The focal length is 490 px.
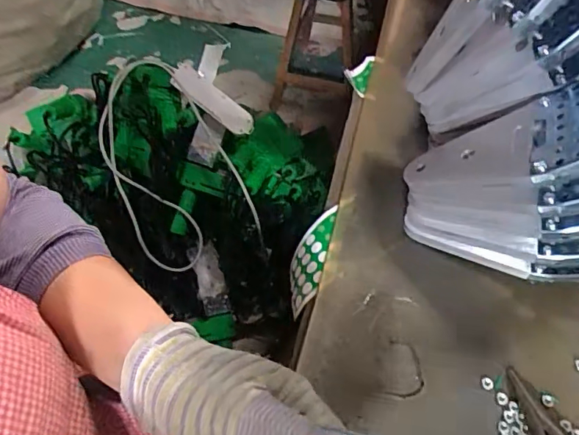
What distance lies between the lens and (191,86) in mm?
988

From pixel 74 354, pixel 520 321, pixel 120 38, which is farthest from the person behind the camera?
pixel 120 38

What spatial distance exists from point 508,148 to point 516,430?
180mm

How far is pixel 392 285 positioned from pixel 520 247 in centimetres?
9.3

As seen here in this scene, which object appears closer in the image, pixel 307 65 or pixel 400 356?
pixel 400 356

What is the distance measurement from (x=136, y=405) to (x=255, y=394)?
76 mm

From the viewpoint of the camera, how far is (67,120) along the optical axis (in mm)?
1017

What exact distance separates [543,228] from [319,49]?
151.2cm

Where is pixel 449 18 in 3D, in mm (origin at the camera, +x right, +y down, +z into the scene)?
(111, -138, 341)

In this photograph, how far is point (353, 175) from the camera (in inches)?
17.26

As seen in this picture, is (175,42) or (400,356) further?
(175,42)

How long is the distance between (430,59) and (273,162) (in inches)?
26.45

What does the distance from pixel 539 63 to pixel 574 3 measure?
0.038 metres

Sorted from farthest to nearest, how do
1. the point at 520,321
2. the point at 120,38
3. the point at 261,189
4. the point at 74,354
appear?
the point at 120,38, the point at 261,189, the point at 520,321, the point at 74,354

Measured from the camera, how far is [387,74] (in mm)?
501

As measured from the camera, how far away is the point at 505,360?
0.338m

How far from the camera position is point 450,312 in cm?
35.6

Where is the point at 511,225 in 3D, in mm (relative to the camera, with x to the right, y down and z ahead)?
(149, 5, 330)

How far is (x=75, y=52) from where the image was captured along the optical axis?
1.556 metres

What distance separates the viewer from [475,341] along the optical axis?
344 mm

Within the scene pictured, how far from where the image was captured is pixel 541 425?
310 mm

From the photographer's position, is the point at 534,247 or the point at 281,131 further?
the point at 281,131

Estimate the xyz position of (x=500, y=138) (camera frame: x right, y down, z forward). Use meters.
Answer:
(0.141, -0.053, 0.328)
